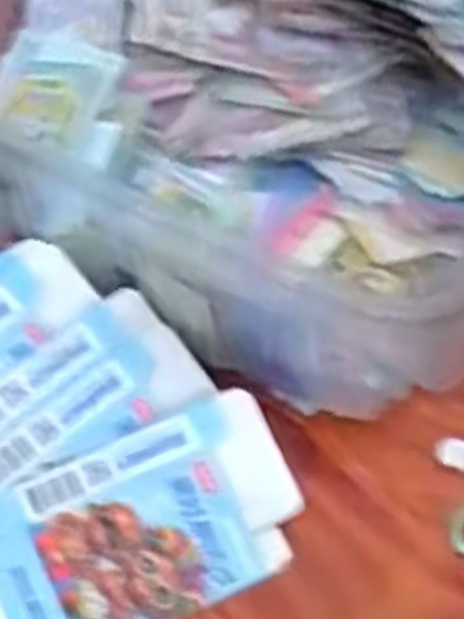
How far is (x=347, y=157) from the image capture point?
497 millimetres

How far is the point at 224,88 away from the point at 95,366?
17.4 cm

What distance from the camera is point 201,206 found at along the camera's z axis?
481mm

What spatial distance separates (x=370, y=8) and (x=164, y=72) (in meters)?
0.112

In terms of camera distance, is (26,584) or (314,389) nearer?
(26,584)

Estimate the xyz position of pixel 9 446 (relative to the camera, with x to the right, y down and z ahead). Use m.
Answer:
(-0.100, 0.061, 0.403)

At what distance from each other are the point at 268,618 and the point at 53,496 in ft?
0.358

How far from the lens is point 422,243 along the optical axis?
18.65 inches

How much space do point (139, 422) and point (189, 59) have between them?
0.203 meters

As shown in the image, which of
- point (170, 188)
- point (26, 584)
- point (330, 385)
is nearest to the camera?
point (26, 584)

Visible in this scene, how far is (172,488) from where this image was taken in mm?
407

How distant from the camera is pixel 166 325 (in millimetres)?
448

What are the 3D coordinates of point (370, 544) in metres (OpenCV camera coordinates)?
(0.063, 0.107, 0.411)

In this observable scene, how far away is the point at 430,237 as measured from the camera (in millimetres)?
474

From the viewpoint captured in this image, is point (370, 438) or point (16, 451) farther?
point (370, 438)

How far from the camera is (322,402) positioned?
17.25 inches

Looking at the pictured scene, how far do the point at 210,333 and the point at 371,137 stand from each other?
0.471 ft

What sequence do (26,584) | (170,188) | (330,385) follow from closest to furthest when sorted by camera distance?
1. (26,584)
2. (330,385)
3. (170,188)

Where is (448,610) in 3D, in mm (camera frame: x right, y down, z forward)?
(94, 131, 392)

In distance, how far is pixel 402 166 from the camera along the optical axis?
0.497 m

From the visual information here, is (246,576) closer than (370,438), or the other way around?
(246,576)

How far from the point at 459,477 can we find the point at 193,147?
0.713ft

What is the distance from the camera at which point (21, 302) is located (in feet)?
1.431
